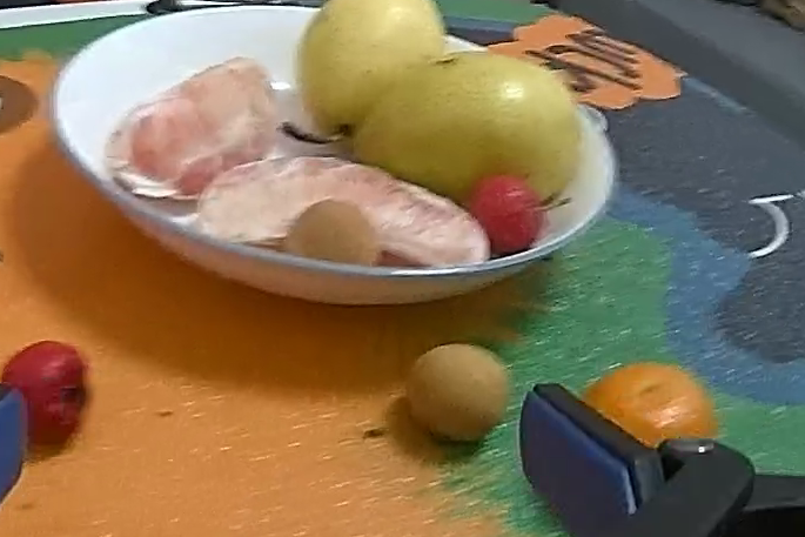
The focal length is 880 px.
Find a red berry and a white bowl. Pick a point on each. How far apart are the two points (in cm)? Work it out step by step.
Red berry: at (47, 371), depth ≈ 20.7 cm
White bowl: at (139, 59), depth ≈ 34.8 cm
Difference in the image plane ≈ 9.7 cm
Depth difference = 34.8 − 20.7 = 14.1 cm
Straight-line distance = √(difference in the image plane² + depth difference²) = √(9.7² + 14.1²) = 17.1 cm
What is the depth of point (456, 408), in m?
0.219
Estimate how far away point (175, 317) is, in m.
0.264
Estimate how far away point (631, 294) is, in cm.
29.7
